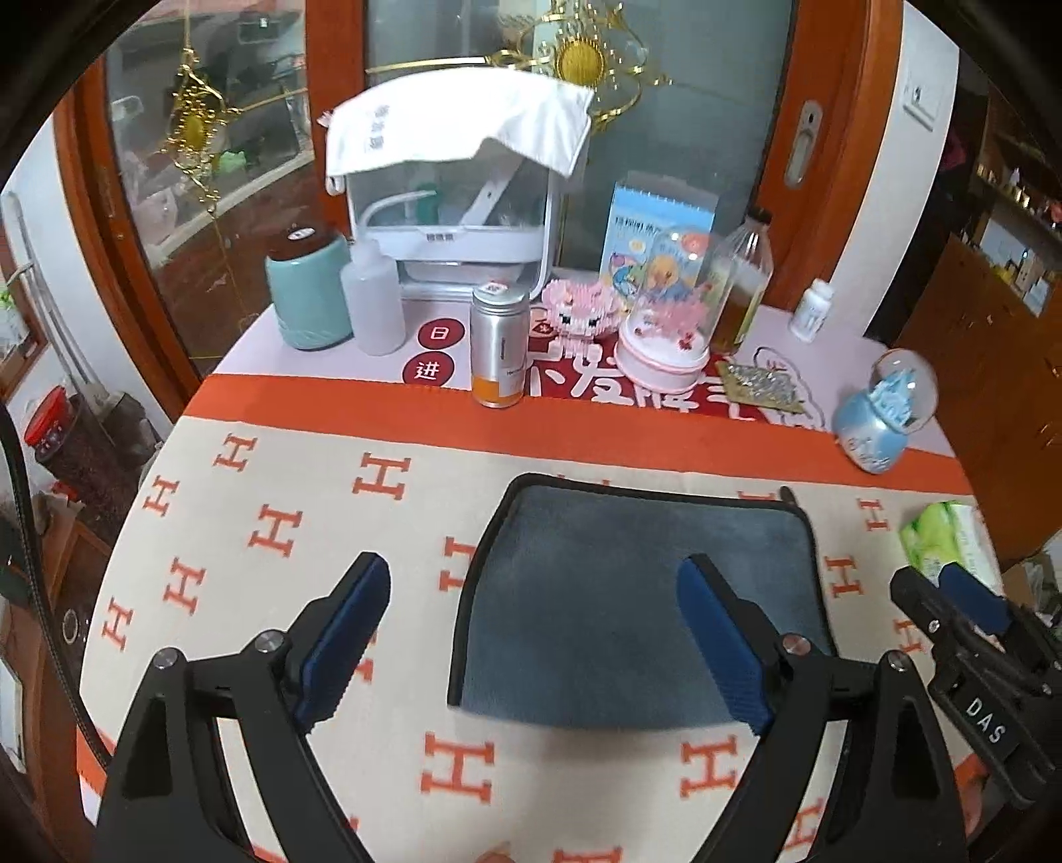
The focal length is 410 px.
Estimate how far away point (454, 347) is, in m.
0.454
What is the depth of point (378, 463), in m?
0.347
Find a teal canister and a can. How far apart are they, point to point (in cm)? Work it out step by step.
Teal canister: at (307, 255), depth ≈ 35.4 cm
Can: at (499, 324), depth ≈ 32.8 cm
Gap in the image plane ≈ 23.4 cm
Depth gap = 35.4 - 32.8 = 2.6 cm
Total distance = √(gap in the image plane² + depth gap²) = √(23.4² + 2.6²) = 23.5 cm
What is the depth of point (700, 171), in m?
0.483
